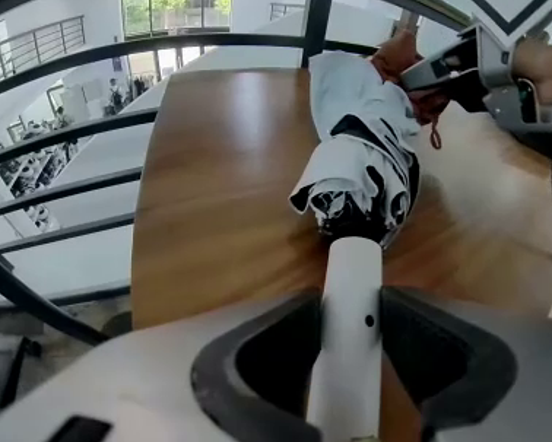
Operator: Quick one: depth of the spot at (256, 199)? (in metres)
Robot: 0.187 m.
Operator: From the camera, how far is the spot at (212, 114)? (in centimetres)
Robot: 28.0 cm.
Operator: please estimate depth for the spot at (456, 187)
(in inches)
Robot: 7.7 in.
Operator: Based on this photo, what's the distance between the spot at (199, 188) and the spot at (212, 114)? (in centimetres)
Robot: 14.1 cm.
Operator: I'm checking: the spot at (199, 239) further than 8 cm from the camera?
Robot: Yes.
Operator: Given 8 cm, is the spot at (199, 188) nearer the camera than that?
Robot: No.
